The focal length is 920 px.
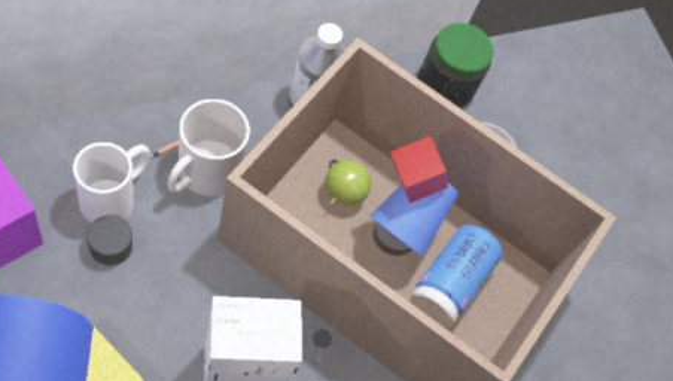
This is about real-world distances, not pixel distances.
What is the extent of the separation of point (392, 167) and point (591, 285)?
1.023ft

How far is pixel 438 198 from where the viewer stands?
3.715 feet

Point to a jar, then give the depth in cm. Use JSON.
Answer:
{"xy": [457, 63], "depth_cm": 125.7}

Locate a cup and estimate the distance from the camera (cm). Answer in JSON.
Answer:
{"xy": [414, 216], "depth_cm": 112.5}

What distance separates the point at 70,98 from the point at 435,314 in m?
0.990

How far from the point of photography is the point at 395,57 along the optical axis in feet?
4.483

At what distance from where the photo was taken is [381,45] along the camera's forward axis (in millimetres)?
2037

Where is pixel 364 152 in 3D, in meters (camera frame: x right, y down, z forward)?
(0.038, -0.052, 1.278)

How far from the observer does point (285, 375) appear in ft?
3.271

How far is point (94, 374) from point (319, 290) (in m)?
0.278

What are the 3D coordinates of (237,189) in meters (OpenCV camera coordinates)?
(-0.111, -0.001, 1.038)

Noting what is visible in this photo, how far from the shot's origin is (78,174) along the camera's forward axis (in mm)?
1115

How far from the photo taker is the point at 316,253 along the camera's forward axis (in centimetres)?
103.2

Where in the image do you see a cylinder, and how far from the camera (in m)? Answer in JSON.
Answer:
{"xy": [109, 240], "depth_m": 1.117}

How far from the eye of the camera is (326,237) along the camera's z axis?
120.8 centimetres

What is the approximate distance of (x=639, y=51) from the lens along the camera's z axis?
4.774 ft

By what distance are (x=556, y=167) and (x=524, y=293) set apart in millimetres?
209
